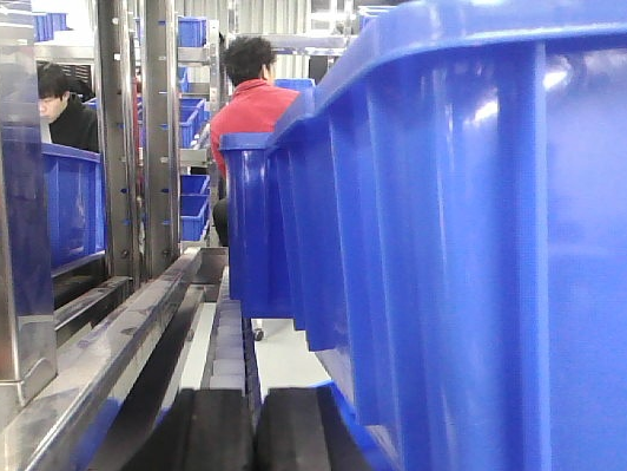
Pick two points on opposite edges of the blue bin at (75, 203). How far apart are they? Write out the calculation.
Real span ≈ 16.2 cm
Edge pixels: (71, 148), (80, 257)
Span in pixels = sqrt((80 - 71)^2 + (257 - 148)^2) = 109 px
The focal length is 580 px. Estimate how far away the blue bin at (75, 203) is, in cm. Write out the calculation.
Depth = focal length * real span / span in pixels = 580 * 16.2 / 109 = 86.2 cm
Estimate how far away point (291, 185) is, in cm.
39.5
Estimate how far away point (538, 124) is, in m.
0.153
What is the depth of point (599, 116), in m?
0.158
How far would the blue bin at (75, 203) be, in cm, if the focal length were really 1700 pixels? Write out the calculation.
Depth = focal length * real span / span in pixels = 1700 * 16.2 / 109 = 252.7 cm
